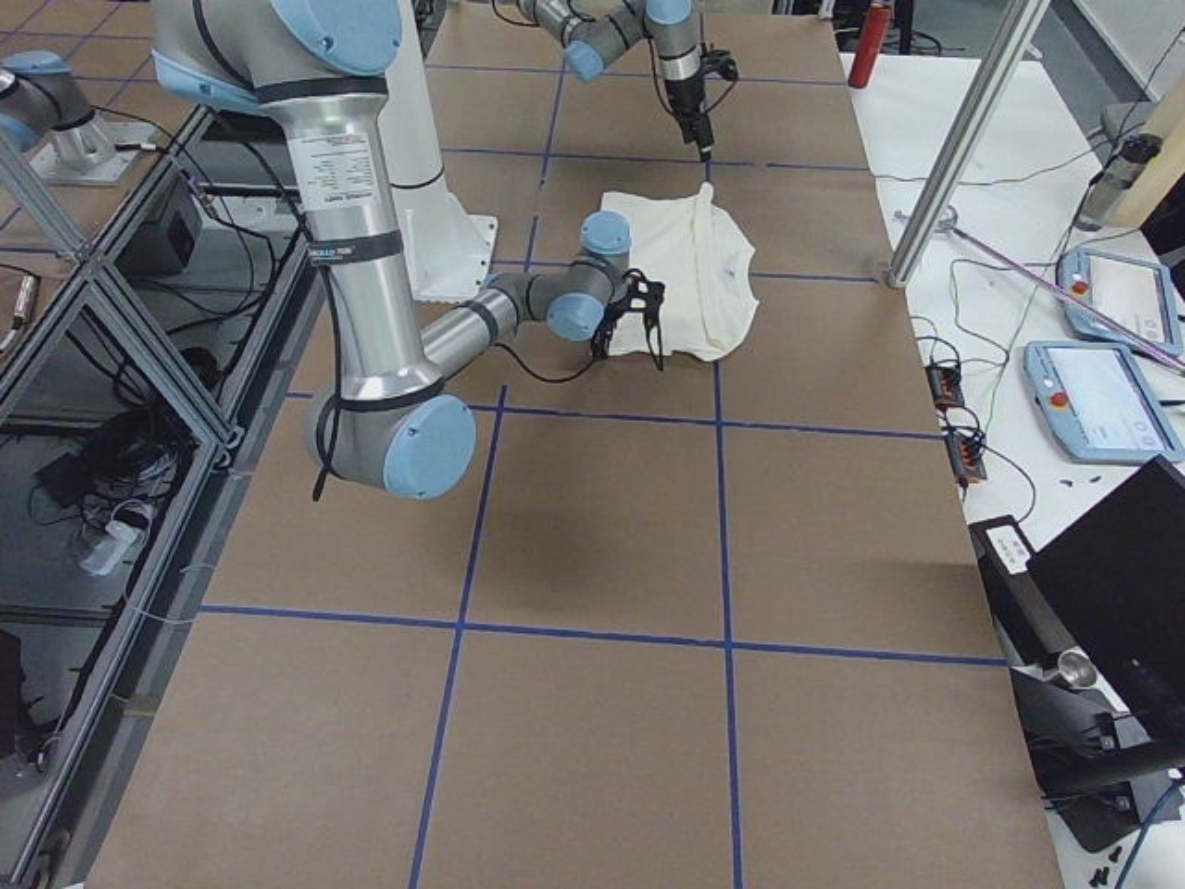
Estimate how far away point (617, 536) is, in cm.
110.2
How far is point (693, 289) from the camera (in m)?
1.420
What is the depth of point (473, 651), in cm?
99.9
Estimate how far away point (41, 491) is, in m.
1.960
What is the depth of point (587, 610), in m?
1.031
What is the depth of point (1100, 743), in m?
0.978
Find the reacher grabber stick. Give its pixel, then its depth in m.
(950, 223), 1.693 m
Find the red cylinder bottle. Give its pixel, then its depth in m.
(876, 28), 1.961 m
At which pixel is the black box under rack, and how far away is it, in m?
(162, 245), 2.411 m
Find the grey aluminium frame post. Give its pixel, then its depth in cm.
(958, 160), 118.5 cm
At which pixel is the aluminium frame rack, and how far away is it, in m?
(176, 284), 2.452 m
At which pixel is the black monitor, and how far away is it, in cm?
(1108, 595), 88.1 cm
